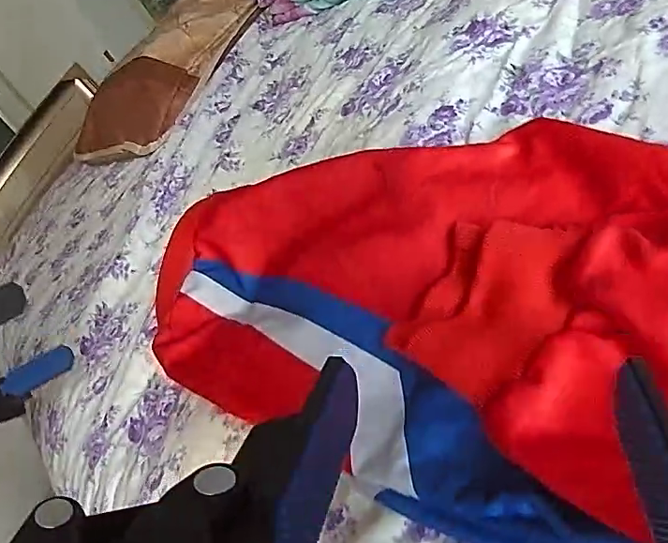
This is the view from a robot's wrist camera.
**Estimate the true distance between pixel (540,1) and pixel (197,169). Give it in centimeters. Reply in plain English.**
36.3 cm or so.

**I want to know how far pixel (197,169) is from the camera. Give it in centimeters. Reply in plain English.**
57.2 cm.

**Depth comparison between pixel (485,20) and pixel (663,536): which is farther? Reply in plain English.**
I'd go with pixel (485,20).

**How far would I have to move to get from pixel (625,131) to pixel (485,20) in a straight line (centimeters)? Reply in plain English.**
Just about 17.4 cm.

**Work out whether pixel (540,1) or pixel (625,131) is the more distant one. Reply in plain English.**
The farther one is pixel (540,1).

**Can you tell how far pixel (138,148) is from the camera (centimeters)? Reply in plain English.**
76.8 cm or so.

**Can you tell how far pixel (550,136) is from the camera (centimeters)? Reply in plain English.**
About 26.8 cm from the camera.

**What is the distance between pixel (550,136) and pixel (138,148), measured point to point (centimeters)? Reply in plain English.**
64.0 cm or so.

